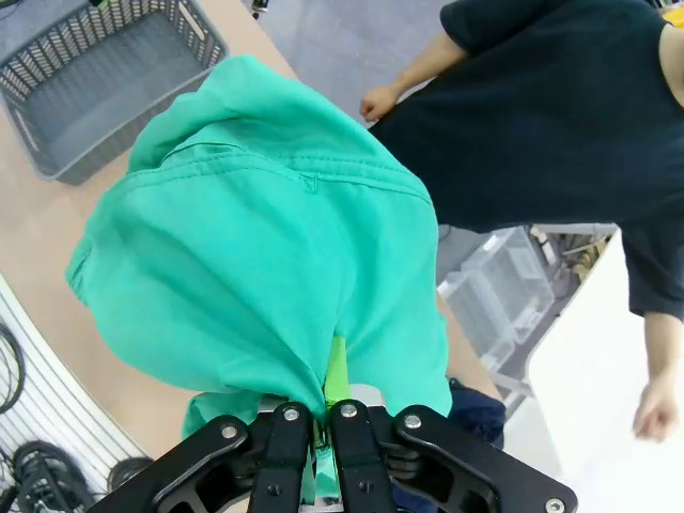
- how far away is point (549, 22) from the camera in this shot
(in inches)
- 16.9 inches
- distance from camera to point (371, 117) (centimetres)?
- 86.1 centimetres
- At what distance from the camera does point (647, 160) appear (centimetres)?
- 40.9 centimetres
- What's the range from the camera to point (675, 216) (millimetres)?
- 431 millimetres
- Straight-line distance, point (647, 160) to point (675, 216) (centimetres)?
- 11.2 centimetres
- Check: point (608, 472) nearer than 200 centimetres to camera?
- yes
